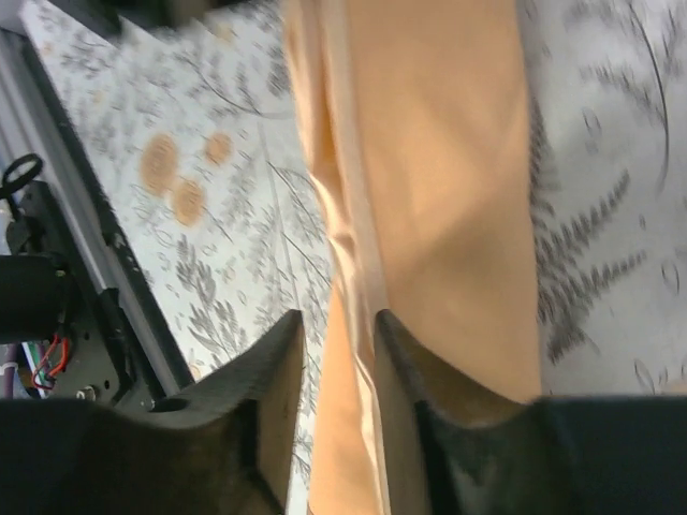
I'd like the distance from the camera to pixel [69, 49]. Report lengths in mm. Close to 368mm.
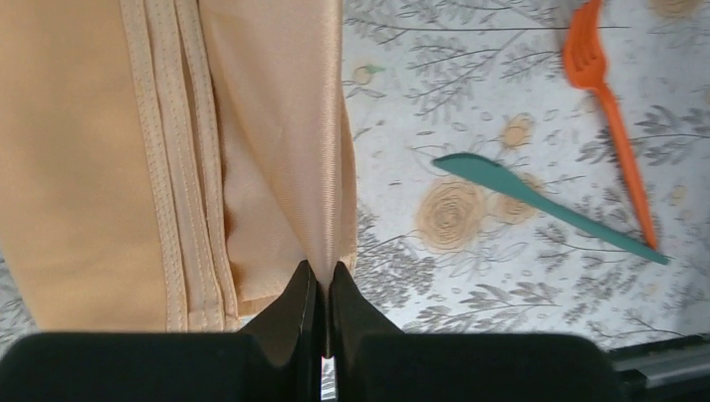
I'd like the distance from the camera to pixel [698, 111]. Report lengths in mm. Close to 266mm.
